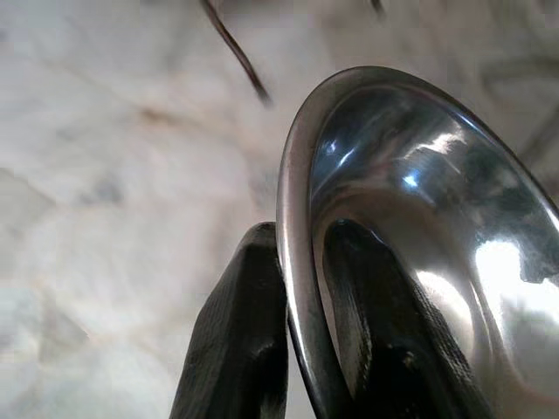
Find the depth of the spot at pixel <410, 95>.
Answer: 141 mm
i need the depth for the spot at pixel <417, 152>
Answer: 166 mm
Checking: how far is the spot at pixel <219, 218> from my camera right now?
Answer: 817 mm
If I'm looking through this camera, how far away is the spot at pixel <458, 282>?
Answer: 173 mm
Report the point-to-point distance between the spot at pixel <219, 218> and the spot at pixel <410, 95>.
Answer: 707 mm
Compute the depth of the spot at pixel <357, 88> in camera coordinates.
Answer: 115 mm
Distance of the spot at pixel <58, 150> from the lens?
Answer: 908 mm
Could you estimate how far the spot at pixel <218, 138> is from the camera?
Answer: 898 mm
